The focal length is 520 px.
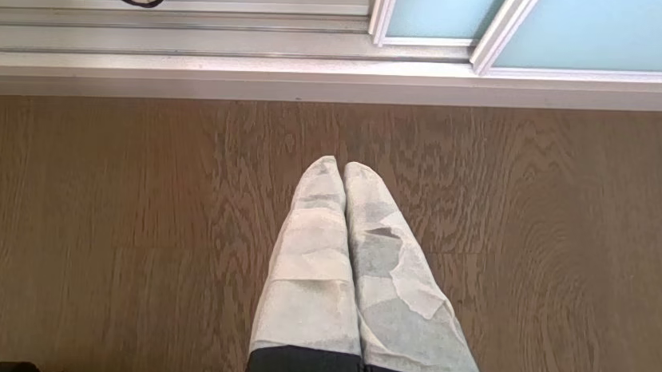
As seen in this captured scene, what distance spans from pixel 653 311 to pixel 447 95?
42.7 cm

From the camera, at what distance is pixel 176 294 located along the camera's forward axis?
0.69m

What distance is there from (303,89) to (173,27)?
0.21 metres

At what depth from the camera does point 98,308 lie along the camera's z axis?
67.6cm

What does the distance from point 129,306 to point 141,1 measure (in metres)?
0.40

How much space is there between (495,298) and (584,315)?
13.0 centimetres

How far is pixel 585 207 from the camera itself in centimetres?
78.3

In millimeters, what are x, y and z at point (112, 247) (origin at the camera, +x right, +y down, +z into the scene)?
(-310, 87, 703)

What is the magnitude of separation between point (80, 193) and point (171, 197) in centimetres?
13.4

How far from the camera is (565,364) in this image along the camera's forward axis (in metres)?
0.72

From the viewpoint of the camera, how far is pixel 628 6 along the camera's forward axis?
62.0cm

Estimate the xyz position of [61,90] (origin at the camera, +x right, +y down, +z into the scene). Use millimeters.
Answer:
(-407, -144, 748)

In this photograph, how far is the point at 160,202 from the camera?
728 millimetres

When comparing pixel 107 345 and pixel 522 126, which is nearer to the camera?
pixel 107 345

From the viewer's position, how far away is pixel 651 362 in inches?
28.97

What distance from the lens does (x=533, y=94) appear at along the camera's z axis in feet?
2.60

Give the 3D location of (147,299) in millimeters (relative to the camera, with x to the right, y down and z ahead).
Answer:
(-254, 157, 686)

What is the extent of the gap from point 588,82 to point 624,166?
14.5cm

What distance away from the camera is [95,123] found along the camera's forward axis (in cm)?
75.4
